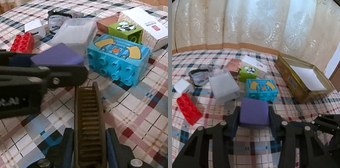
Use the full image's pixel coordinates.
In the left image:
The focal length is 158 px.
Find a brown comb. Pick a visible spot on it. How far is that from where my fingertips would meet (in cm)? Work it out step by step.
Where the fingertips would meet: pixel (89, 135), depth ≈ 12.9 cm
Brown comb: pixel (89, 125), depth ≈ 12.2 cm
Ahead = object depth − fingertip depth = 12.2 − 12.9 = -0.7 cm
Right of the fingertips ≈ 0.0 cm
Down from the fingertips ≈ -1.0 cm
Straight-line distance = √(ahead² + right² + down²) = √((-0.7)² + 0.0² + (-1.0)²) = 1.2 cm
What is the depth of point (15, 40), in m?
0.231
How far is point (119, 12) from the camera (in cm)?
30.9
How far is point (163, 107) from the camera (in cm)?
14.9
